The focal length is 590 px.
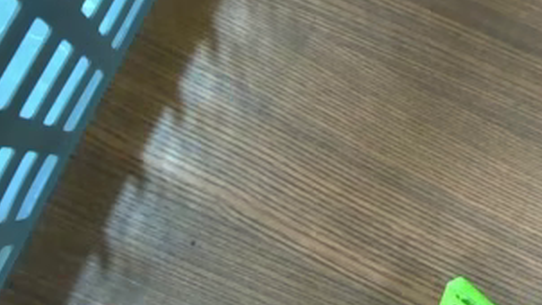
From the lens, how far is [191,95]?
0.952 feet

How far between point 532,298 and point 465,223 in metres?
0.049

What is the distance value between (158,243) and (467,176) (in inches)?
5.90

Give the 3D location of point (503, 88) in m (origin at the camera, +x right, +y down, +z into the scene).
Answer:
(0.118, -0.032, 0.280)

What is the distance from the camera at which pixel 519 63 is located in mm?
281

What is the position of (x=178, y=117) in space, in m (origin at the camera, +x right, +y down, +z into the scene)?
(-0.042, -0.017, 0.289)

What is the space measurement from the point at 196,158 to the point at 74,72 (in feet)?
0.279

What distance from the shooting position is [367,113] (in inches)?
11.16

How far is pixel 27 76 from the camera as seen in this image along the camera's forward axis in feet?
0.588

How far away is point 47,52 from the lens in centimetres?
18.4

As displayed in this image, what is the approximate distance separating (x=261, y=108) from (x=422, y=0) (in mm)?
99

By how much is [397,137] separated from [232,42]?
9.3 centimetres

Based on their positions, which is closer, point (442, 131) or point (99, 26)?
point (99, 26)

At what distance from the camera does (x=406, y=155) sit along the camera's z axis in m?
0.280

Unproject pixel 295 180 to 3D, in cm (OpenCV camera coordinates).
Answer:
(1.3, 1.3, 28.2)

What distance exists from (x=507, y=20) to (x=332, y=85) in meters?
0.097

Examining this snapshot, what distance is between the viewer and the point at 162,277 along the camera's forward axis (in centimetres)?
28.1

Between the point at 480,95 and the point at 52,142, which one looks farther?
the point at 480,95

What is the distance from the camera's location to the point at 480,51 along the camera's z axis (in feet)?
0.928

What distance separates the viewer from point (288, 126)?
285 mm
